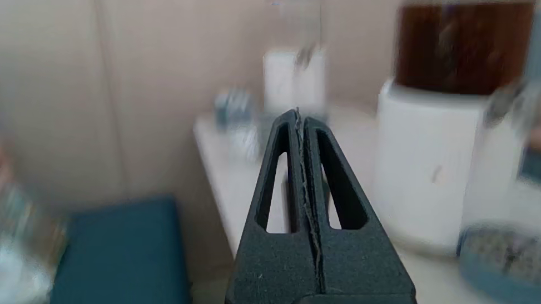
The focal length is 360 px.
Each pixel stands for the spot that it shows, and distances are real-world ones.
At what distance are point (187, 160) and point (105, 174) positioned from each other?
307 mm

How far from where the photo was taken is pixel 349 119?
1.324m

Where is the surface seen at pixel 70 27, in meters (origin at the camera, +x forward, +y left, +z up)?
(1.153, 0.650, 0.405)

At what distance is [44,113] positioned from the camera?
121.0 centimetres

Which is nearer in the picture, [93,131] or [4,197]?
[4,197]

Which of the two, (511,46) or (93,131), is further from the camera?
(93,131)

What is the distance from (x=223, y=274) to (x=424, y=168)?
53.09 inches

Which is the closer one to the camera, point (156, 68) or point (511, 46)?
point (511, 46)

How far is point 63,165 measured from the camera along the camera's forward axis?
129.0cm

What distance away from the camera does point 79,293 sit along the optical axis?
0.905m

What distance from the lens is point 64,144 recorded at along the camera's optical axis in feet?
4.165

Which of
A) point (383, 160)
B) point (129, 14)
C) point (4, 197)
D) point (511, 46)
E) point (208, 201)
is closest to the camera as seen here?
point (511, 46)

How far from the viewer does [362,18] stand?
59.50 inches

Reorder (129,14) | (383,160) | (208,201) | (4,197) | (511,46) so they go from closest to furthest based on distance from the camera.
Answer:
(511,46), (383,160), (4,197), (129,14), (208,201)

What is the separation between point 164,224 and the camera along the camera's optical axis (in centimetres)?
121.0

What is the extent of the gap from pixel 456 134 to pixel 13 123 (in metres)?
1.304

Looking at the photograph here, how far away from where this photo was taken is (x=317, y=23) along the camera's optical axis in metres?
1.443

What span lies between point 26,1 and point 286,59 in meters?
0.822

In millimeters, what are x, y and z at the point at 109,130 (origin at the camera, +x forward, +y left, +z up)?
(1311, 588, 77)

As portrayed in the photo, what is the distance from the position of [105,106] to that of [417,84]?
1.104 metres

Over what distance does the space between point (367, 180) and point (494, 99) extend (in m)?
0.384

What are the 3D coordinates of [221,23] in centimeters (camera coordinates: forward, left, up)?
(132.5, 18.1, 47.7)

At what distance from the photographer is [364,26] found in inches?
60.25
